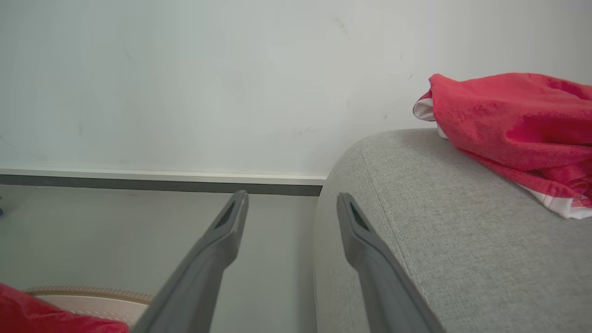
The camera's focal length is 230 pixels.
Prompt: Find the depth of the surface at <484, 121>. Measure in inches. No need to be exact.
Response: ~7 inches

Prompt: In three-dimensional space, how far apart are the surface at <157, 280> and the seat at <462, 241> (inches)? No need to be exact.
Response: ~21 inches

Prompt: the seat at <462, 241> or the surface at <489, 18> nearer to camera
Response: the seat at <462, 241>

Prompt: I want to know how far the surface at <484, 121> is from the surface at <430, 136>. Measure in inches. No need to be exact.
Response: ~4 inches

